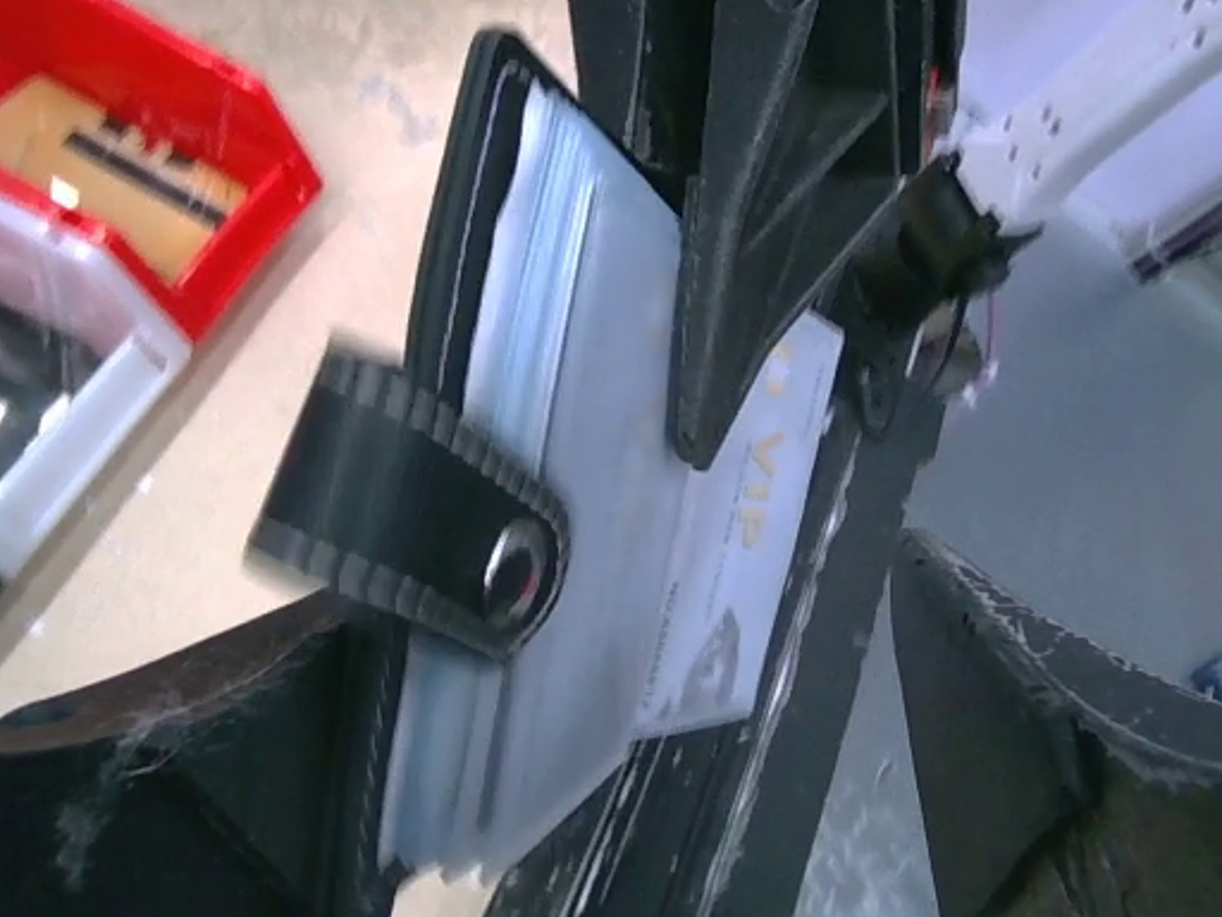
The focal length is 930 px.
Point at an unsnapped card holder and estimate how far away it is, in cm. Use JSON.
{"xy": [414, 493], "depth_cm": 9.0}
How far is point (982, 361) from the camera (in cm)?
72.9
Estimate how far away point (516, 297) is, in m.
0.110
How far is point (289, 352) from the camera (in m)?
0.481
